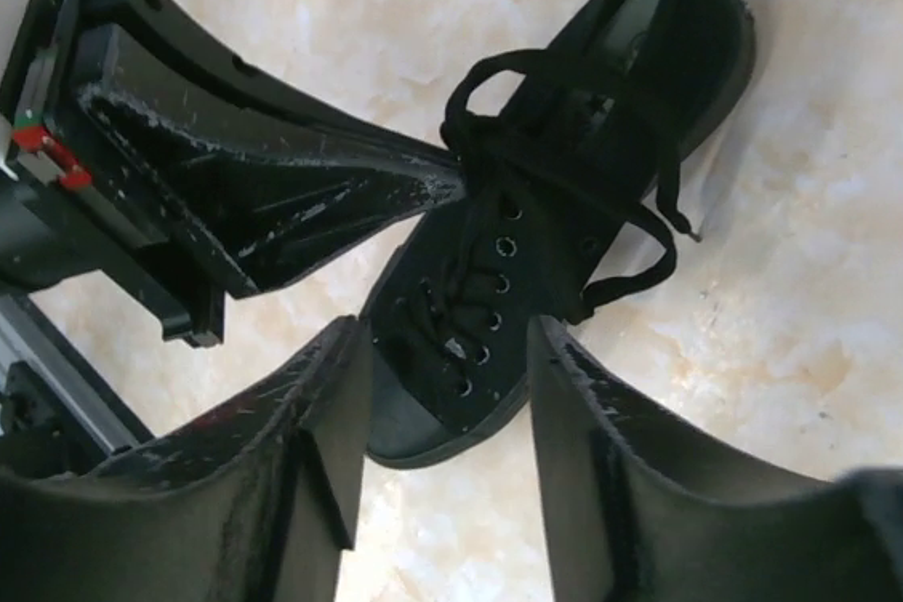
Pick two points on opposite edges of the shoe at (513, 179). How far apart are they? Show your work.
True size ~ 9.9 cm
Edge pixels: (447, 106), (620, 297)
Size in the image = sqrt((620 - 447)**2 + (297 - 106)**2) = 258 px
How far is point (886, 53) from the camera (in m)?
0.23
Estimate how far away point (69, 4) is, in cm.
17.6
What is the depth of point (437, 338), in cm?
28.9
